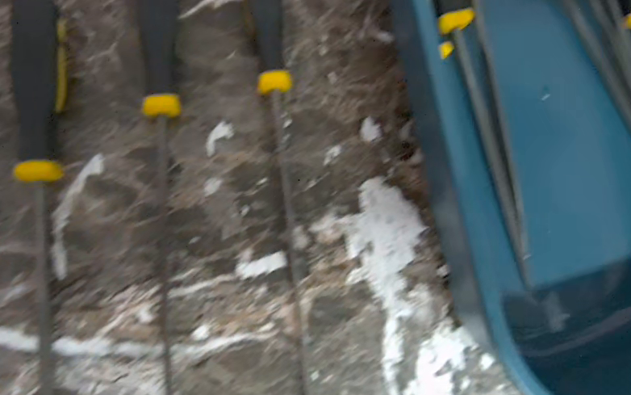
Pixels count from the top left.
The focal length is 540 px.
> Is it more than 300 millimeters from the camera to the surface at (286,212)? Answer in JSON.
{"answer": false}
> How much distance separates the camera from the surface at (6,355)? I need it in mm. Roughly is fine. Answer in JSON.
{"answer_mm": 214}
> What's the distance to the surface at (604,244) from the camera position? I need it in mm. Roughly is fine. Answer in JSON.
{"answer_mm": 239}
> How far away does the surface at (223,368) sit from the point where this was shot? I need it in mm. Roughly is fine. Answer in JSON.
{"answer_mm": 221}
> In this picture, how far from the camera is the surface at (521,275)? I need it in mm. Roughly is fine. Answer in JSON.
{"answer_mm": 234}
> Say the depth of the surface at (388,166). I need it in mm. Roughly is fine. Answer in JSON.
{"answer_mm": 234}
